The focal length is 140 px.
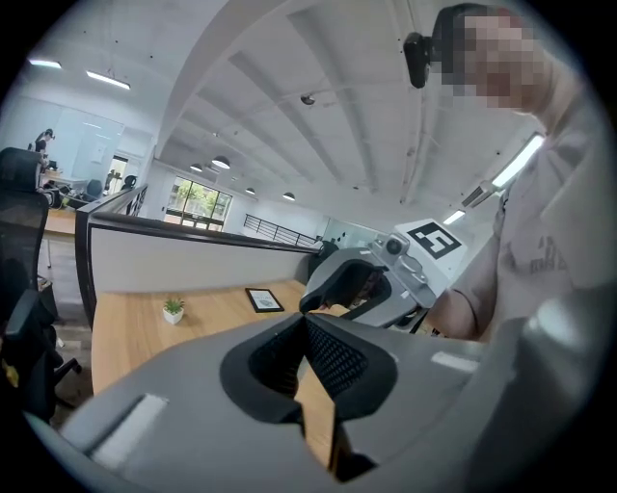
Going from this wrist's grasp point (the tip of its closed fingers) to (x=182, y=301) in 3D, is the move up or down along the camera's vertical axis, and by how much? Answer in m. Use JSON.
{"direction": "down", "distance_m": 0.137}

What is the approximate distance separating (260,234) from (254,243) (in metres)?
6.07

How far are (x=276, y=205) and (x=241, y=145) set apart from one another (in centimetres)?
296.4

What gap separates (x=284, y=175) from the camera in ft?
21.48

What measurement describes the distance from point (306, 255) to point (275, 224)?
554.3 centimetres

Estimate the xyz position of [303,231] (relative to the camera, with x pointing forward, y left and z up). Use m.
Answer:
(6.591, 0.058, 0.551)

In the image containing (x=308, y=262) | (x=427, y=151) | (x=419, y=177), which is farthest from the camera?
(x=419, y=177)

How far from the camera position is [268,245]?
3.058 feet

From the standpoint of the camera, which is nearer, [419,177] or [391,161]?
[419,177]

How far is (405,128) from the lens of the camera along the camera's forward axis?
2035mm

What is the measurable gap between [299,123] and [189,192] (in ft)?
19.16

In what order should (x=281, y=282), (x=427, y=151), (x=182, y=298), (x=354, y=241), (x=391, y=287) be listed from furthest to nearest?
(x=354, y=241)
(x=427, y=151)
(x=281, y=282)
(x=182, y=298)
(x=391, y=287)

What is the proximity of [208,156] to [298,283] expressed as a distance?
7.51 meters

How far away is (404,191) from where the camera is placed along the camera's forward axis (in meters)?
3.89

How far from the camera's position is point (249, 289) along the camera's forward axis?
77.6 centimetres

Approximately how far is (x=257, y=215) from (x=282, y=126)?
162.15 inches

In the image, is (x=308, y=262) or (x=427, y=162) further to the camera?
(x=427, y=162)

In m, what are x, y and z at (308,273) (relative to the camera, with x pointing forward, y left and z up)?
(1.397, -0.035, -0.297)

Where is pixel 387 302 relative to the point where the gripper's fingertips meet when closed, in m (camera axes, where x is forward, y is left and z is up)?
(0.011, -0.070, -0.003)

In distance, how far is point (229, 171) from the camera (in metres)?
5.94

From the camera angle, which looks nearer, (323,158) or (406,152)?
(406,152)

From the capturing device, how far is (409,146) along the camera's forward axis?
7.029 ft

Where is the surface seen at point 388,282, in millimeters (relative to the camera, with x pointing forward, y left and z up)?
(140, -90, -42)

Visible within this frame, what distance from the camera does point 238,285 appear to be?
0.79m

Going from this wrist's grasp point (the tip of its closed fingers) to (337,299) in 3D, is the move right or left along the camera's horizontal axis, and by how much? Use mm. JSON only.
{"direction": "right", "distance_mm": 37}

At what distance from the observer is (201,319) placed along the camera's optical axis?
43.2 cm

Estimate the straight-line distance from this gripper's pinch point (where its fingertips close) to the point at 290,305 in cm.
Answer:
74.6
